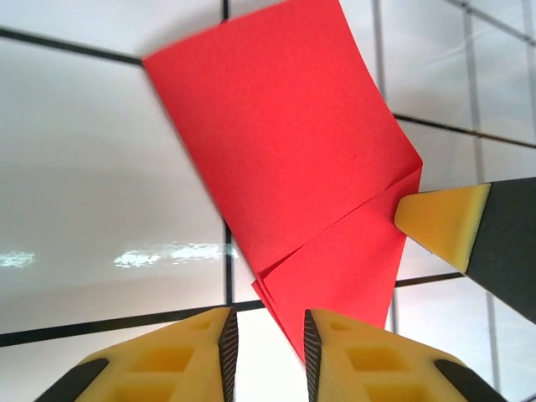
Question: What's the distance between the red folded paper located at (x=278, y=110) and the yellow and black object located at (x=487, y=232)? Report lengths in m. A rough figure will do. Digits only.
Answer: 0.10

